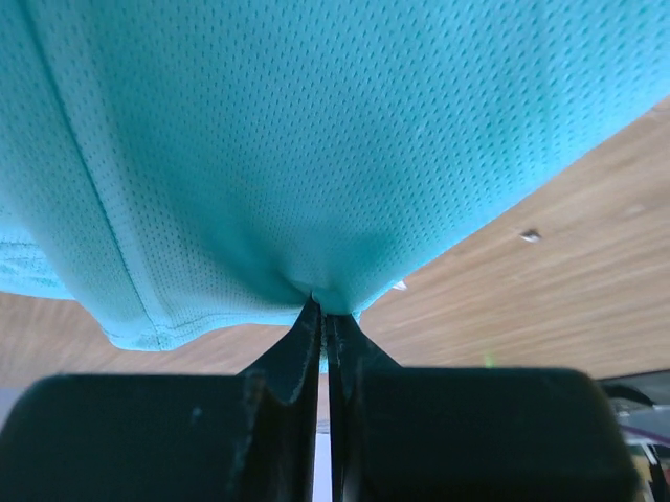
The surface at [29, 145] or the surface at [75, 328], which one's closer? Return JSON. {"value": "surface at [29, 145]"}
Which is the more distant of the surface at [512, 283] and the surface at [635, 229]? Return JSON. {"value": "surface at [512, 283]"}
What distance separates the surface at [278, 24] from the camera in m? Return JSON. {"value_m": 0.062}
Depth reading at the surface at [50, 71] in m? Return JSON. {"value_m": 0.069}
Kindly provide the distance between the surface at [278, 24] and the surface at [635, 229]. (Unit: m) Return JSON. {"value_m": 0.106}
